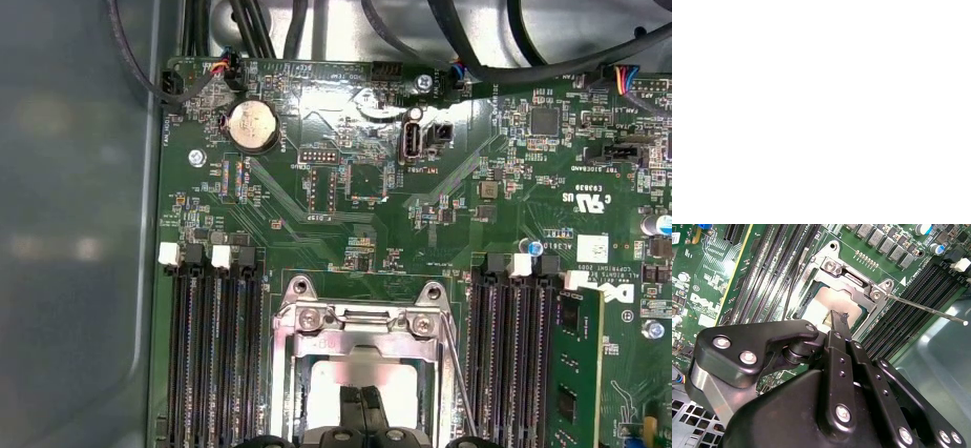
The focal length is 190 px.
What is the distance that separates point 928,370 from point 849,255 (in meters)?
0.120

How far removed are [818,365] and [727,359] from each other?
51 mm

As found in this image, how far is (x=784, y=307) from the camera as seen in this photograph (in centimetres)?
16.4

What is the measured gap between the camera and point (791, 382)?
0.075m

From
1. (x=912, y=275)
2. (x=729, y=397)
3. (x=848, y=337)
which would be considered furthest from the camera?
(x=912, y=275)

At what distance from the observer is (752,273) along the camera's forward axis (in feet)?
0.485

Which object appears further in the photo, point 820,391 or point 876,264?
point 876,264

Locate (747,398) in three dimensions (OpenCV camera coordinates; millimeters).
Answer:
(-27, 24, 68)

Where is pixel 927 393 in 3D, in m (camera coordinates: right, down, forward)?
(0.089, 0.049, 0.152)

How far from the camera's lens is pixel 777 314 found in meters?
0.167

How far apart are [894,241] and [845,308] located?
0.062 m

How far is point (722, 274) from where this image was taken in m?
0.150

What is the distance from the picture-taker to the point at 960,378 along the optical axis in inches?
5.38

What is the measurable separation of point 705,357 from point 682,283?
126 millimetres

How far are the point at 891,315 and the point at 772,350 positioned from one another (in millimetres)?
118

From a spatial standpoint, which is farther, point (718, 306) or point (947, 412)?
point (718, 306)

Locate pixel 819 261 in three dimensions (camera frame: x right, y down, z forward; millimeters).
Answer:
(-1, -58, 145)

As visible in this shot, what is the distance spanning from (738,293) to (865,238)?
110mm

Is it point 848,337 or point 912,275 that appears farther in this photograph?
point 912,275

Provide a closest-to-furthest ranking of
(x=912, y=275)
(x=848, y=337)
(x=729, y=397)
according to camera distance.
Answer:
(x=729, y=397), (x=848, y=337), (x=912, y=275)

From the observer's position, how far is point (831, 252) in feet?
0.465

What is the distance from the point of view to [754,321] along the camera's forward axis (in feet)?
0.556

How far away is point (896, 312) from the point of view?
0.169m
